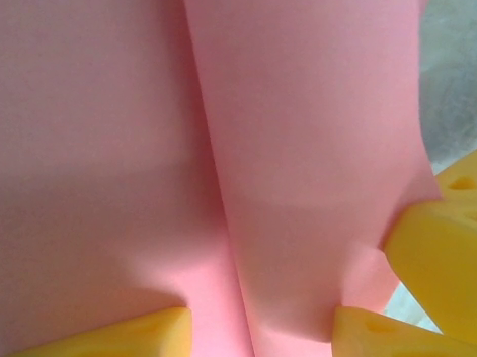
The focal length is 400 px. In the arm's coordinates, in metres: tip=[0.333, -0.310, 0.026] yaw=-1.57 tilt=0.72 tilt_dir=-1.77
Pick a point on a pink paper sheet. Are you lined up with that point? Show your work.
Pink paper sheet: pixel (82, 219)
Where the gripper would land if it went straight down: (246, 309)
Error right in the image ≈ -0.029 m
Error up in the image ≈ 0.040 m
Image right, in the arm's axes = (cos(yaw), sin(yaw)) = (cos(-1.57), sin(-1.57)) = (0.001, -1.000)
Image up, in the arm's axes = (-sin(yaw), cos(yaw)) = (1.000, 0.001)
Move = error right × image right + error up × image up = -0.029 × (0.001, -1.000) + 0.040 × (1.000, 0.001) = (0.040, 0.029) m
Goal = tip + move = (0.333, -0.310) + (0.040, 0.029) = (0.373, -0.281) m
Distance to move = √(0.040² + 0.029²) = 0.049 m
Lined up (within 0.02 m)? 0.049 ≥ 0.02, so no
